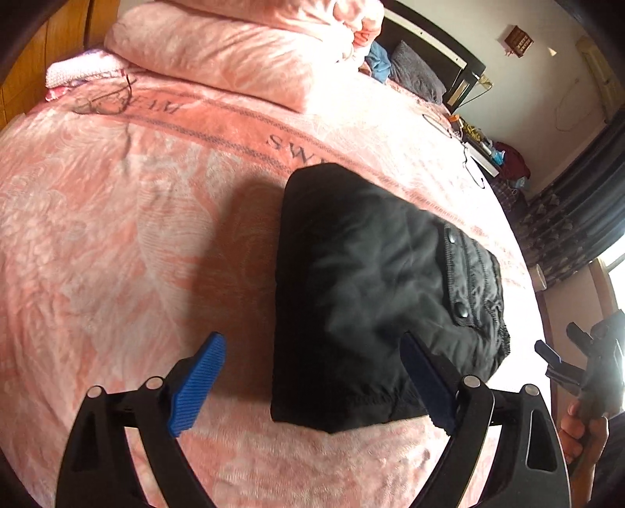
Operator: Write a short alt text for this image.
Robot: A gripper's two jaws hover near a folded black garment on a pink bed.
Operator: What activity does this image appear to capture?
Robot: Someone seems to be folding or handling a dark garment on a bed using hand-held grippers.
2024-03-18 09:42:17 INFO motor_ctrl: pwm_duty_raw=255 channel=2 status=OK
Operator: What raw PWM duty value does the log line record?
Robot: The log line records a raw PWM duty value of 255.
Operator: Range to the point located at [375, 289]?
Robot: 17.6 centimeters
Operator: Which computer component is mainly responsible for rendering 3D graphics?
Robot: The graphics card (GPU)
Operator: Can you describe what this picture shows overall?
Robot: A bedroom is seen from above a bed with a pink, plush-looking cover, and a folded dark garment lies on it. Two gripper jaws reach in from the bottom edge, and a hand holding another device is visible at the right. Pink bedding is piled at the far end, with a dark headboard and dark curtains in the background.
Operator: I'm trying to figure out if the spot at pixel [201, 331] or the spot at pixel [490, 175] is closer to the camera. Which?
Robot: the spot at pixel [201, 331]
